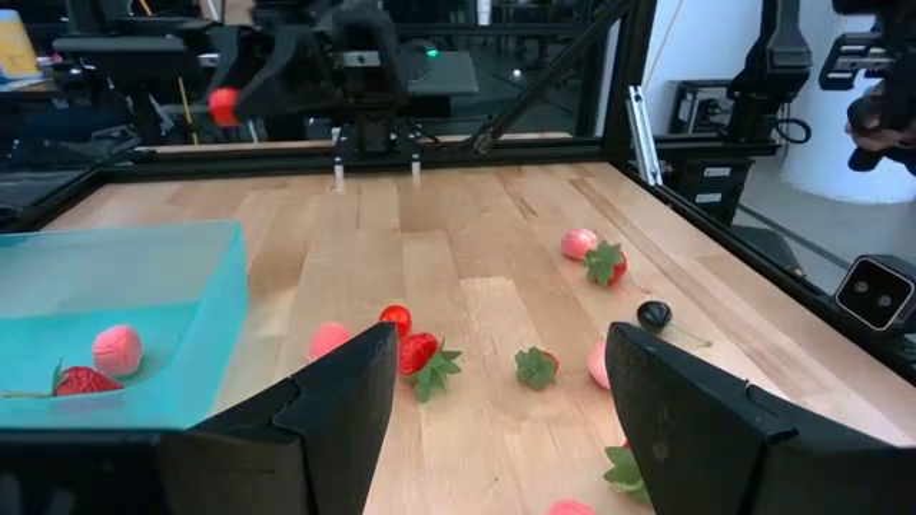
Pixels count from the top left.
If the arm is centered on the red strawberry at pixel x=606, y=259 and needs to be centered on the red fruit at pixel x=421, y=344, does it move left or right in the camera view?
Left.

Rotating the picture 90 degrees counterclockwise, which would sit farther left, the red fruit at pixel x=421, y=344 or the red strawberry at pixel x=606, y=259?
The red strawberry.

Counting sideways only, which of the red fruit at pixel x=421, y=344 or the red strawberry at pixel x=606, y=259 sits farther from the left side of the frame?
The red strawberry.

